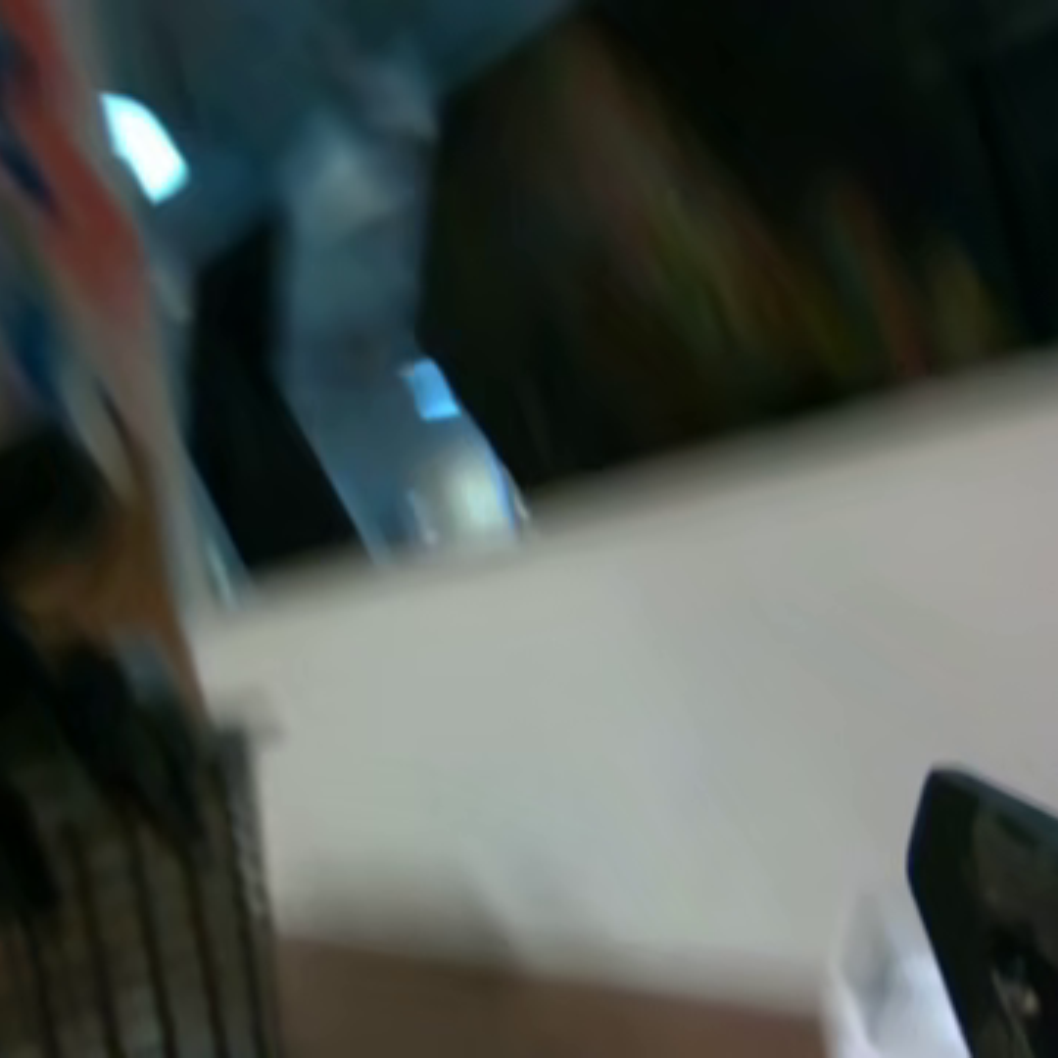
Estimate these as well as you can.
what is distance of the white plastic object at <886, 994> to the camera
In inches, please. 19.3 inches
